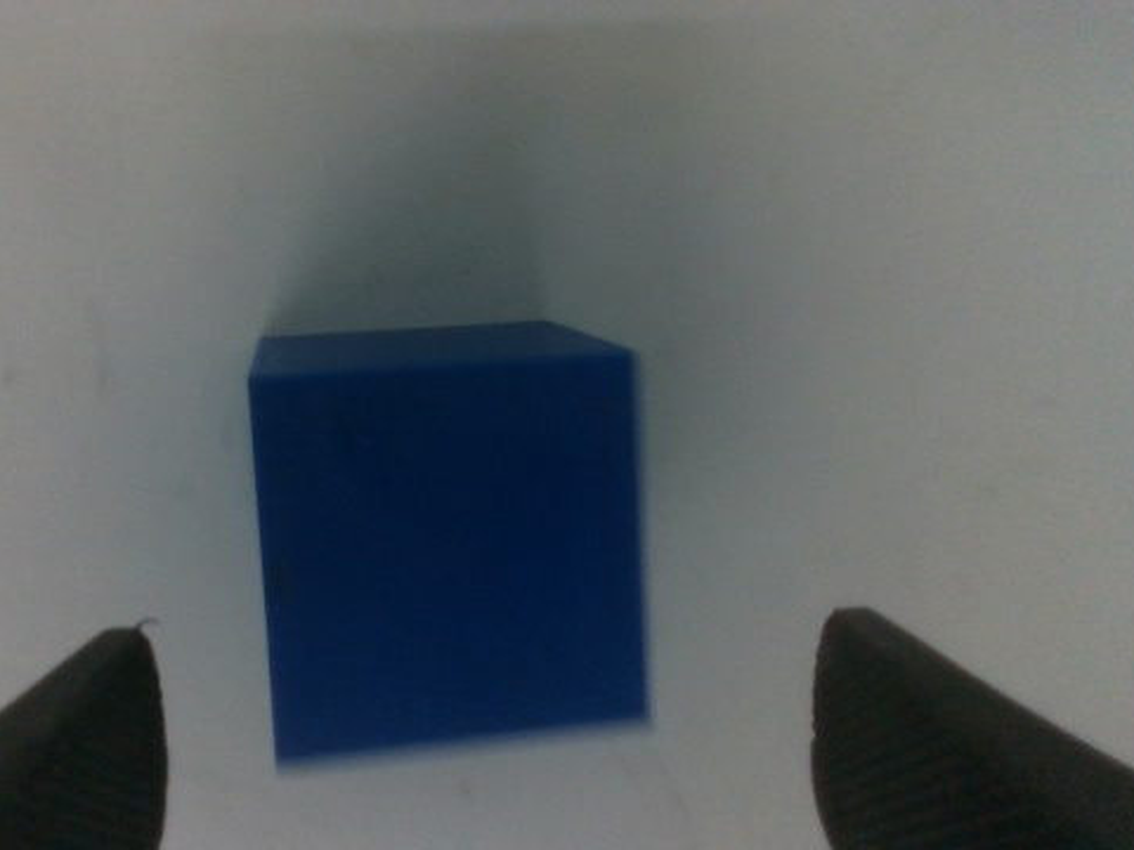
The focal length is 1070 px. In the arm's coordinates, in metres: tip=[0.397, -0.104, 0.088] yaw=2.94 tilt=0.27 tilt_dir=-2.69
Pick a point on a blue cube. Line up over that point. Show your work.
Blue cube: pixel (452, 544)
Going straight down, the gripper lands at: (446, 633)
Gap right in the picture: about 0.002 m
Gap up in the picture: about 0.012 m
Picture right, in the arm's axes = (cos(yaw), sin(yaw)) = (cos(2.94), sin(2.94)) = (-0.980, 0.200)
Picture up, in the arm's axes = (-sin(yaw), cos(yaw)) = (-0.200, -0.980)
Move = gap right * picture right + gap up * picture up = 0.002 * (-0.980, 0.200) + 0.012 * (-0.200, -0.980) = (-0.004, -0.011) m
Goal = tip + move = (0.397, -0.104) + (-0.004, -0.011) = (0.393, -0.115) m
Length of the move = sqrt((-0.004)^2 + (-0.011)^2) = 0.012 m
Lined up already (within 0.02 m)? 0.012 < 0.02, so yes
